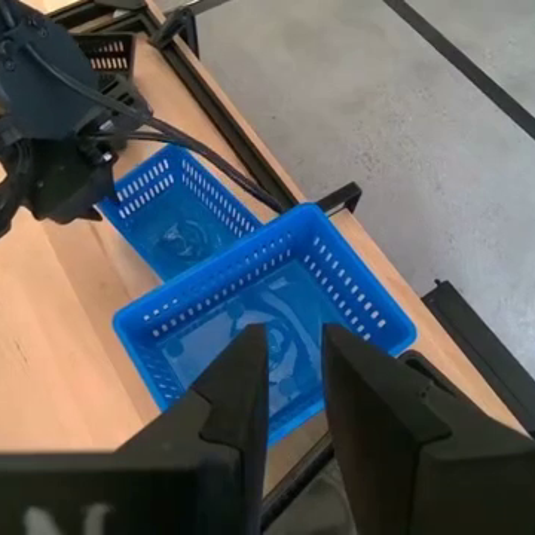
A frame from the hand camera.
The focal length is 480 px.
Query: am I lined up on the blue basket at <293, 283> to within 40 mm
Yes or no?
Result: no
Query: Along the approach direction, how far is the blue basket at <293, 283> past the fingertips? Tell me briefly.
Result: Roughly 229 mm.
